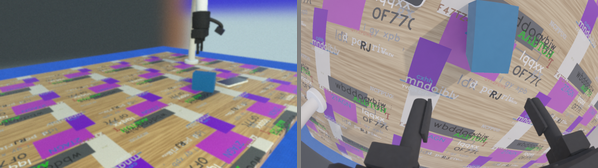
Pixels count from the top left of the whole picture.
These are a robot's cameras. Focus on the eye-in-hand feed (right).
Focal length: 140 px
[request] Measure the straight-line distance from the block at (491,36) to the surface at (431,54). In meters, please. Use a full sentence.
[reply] From the block at (491,36) to the surface at (431,54) it is 0.117 meters.
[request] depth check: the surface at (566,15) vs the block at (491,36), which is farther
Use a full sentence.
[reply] In this photo, of the surface at (566,15) and the block at (491,36), the more distant one is the surface at (566,15).
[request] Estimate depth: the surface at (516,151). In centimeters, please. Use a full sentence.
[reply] The depth of the surface at (516,151) is 39.8 centimeters.
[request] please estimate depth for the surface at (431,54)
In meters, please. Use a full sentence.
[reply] Seen from the camera, the surface at (431,54) lies at a depth of 0.230 meters.
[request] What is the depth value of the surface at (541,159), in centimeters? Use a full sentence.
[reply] Looking through the camera, the surface at (541,159) is about 46.7 centimeters away.
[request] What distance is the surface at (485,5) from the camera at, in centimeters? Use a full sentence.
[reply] In camera coordinates, the surface at (485,5) has a depth of 12.6 centimeters.
